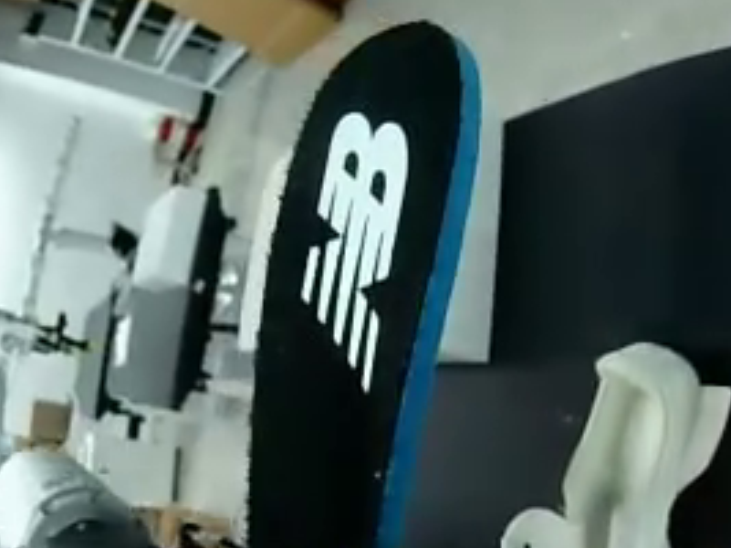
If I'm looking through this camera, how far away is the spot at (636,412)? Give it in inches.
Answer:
15.6 in
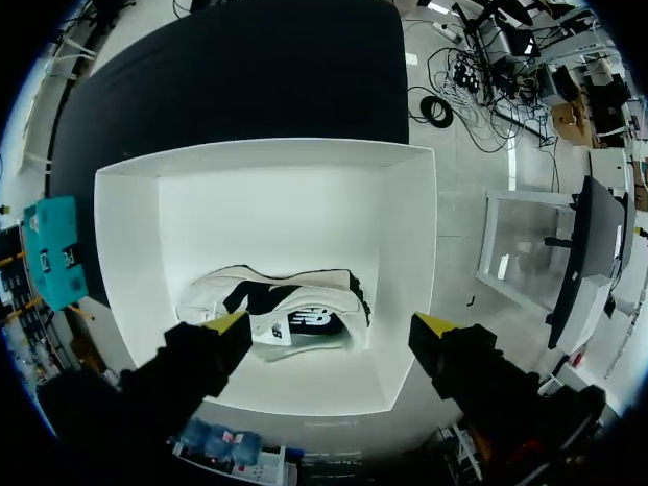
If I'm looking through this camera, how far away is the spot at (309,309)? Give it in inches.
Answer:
11.3 in
